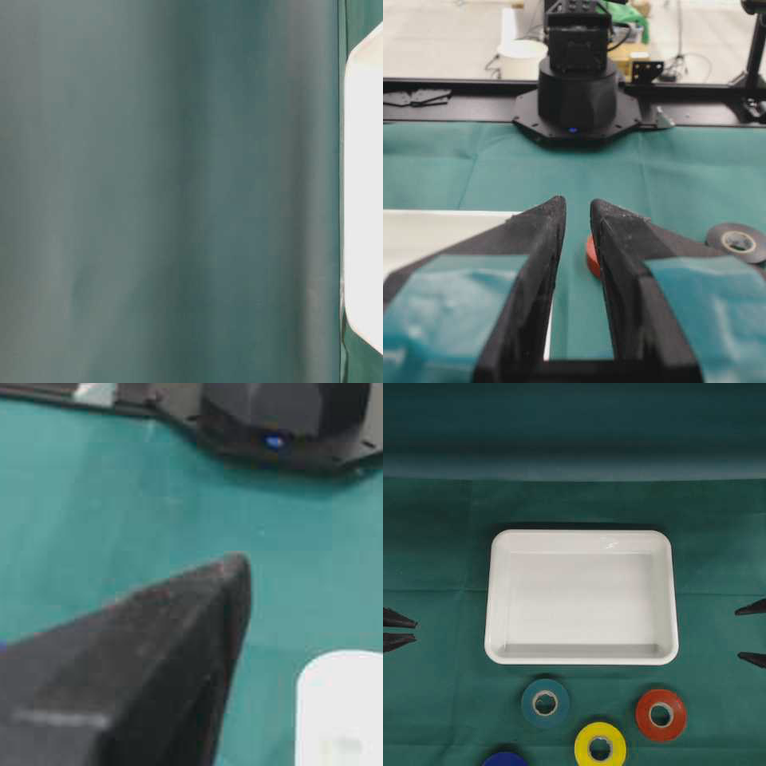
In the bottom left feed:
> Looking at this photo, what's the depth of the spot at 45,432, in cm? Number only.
79.7
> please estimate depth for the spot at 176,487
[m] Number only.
0.753
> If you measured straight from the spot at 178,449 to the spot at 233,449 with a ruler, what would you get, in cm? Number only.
4.6
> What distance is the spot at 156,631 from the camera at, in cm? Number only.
11.4
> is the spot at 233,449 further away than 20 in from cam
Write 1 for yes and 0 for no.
1
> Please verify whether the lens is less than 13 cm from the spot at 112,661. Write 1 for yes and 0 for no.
1
